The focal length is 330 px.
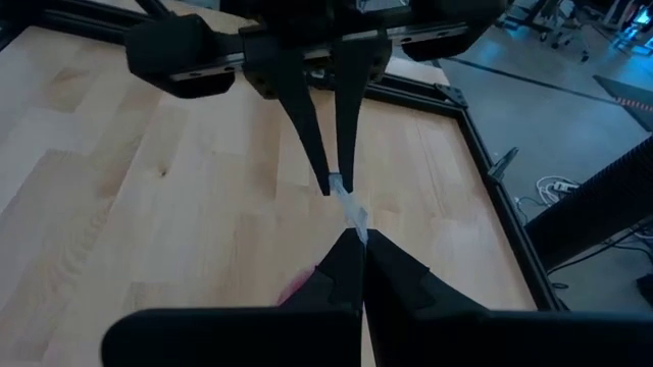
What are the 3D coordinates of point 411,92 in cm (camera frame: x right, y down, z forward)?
(16.5, -18.5, 66.1)

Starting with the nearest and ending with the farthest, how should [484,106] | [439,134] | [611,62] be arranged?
[439,134]
[484,106]
[611,62]

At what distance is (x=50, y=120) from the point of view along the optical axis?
394 mm

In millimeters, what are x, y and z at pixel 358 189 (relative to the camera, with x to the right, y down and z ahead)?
(42, 6, 468)

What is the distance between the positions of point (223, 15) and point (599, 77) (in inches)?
175.99

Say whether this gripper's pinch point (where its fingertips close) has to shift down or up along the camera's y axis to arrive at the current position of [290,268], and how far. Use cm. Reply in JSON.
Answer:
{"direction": "down", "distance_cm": 7.3}

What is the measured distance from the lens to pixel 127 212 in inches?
13.76

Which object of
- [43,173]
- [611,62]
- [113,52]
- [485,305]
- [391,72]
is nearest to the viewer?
[43,173]

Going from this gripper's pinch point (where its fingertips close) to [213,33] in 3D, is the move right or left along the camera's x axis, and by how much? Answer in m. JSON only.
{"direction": "left", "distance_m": 0.072}

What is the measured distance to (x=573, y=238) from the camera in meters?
0.886

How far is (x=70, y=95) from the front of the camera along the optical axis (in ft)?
1.397

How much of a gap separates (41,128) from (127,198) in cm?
14.3

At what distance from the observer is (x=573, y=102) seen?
3.034 meters

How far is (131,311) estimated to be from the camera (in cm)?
29.3

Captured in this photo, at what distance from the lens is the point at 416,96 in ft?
2.101

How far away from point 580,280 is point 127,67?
2.006 meters

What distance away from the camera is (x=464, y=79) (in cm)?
271.0

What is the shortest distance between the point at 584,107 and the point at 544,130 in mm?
909

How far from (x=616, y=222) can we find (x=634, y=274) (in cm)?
135.4

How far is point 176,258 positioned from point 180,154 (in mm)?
144

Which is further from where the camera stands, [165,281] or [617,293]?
[617,293]

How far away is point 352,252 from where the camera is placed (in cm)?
8.5

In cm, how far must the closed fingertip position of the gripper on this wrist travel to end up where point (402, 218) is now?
36.0

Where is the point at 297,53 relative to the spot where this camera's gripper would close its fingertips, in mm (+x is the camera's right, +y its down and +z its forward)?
(-27, -86, 61)

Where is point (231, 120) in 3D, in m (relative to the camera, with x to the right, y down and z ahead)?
(-0.142, -0.093, 0.479)

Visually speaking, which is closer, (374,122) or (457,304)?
(457,304)

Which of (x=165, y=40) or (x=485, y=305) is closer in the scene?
(x=165, y=40)
